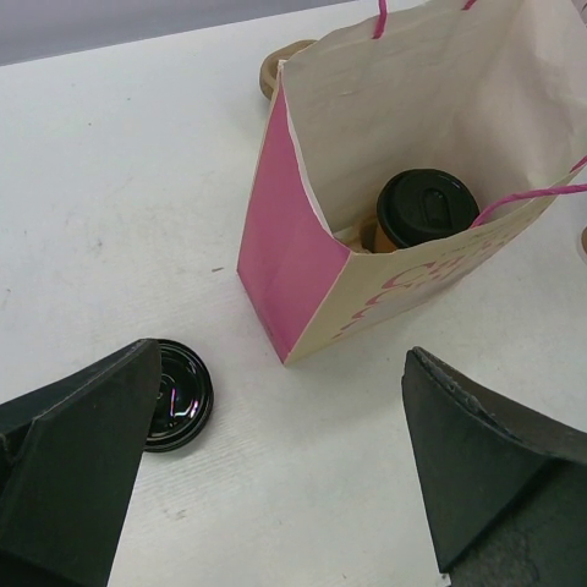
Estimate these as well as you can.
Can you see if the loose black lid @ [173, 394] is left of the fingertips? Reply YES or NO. YES
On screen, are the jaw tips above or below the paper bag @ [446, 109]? In the image, the jaw tips are below the paper bag @ [446, 109].
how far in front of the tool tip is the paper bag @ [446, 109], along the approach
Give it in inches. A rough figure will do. The paper bag @ [446, 109]: 11 in.
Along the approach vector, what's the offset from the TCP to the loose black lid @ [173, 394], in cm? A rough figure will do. Approximately 11 cm.
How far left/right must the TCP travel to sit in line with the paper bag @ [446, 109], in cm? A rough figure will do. My estimate is 12 cm to the right.
